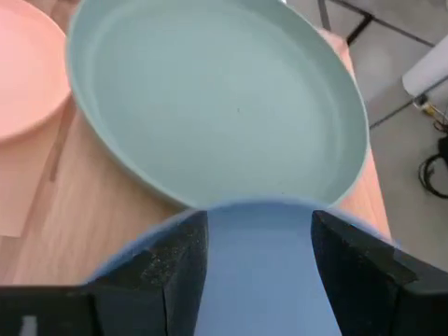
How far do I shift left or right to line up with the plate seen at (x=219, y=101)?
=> The left/right displacement of the plate seen at (x=219, y=101) relative to the tool tip is 22 millimetres left.
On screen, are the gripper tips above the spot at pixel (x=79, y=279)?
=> Yes.
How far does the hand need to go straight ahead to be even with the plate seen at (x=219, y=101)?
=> The gripper's remaining advance to be level with the plate seen at (x=219, y=101) is 110 millimetres.
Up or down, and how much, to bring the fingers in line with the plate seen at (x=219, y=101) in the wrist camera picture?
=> Relative to where the jaws point in the wrist view, the plate seen at (x=219, y=101) is 28 millimetres up.
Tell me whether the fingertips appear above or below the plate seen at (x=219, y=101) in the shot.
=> In the shot, the fingertips are below the plate seen at (x=219, y=101).
